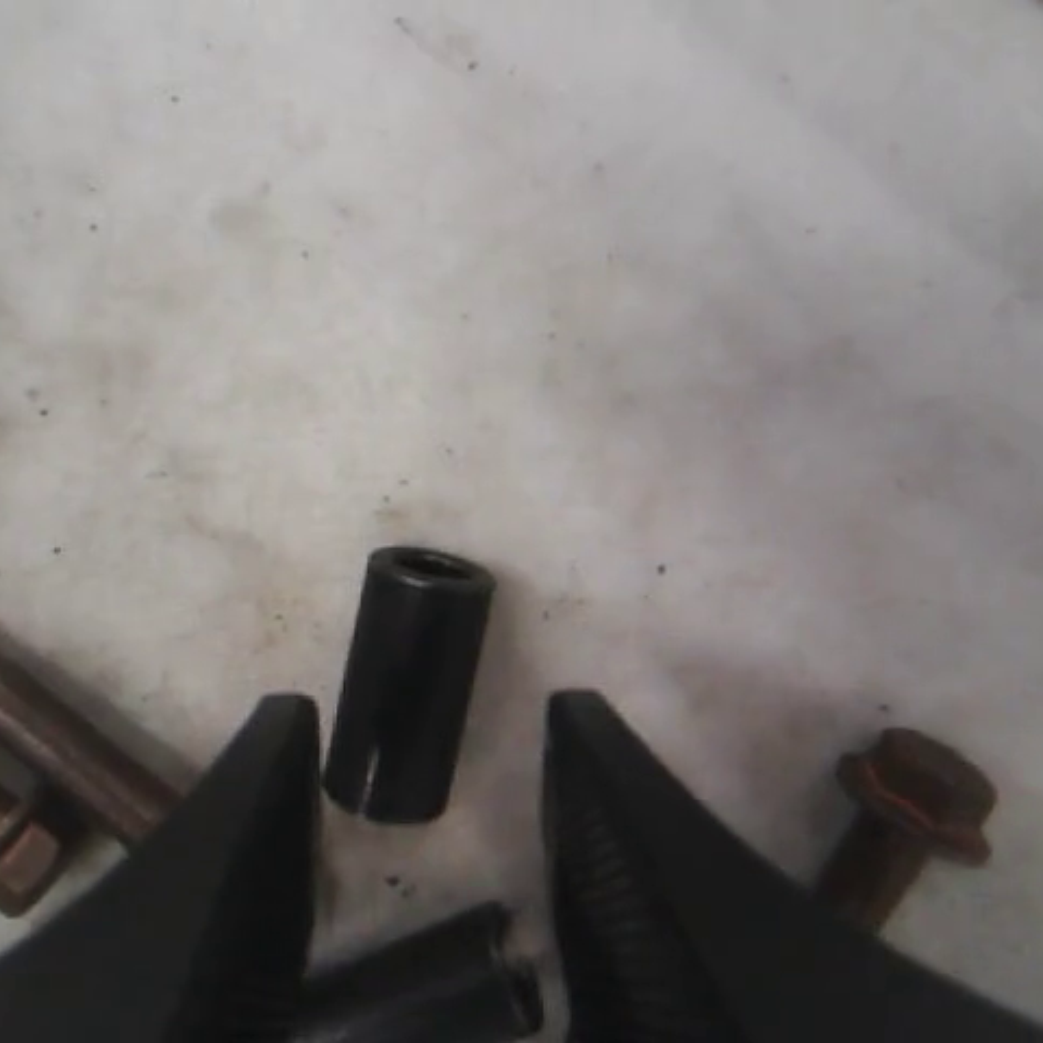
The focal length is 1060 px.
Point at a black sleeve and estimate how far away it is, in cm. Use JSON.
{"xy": [411, 652], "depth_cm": 14.0}
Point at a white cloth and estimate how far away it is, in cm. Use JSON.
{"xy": [715, 327], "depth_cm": 14.6}
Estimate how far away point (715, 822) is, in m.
0.09
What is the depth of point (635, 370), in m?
0.15
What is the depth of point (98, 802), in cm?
15.0
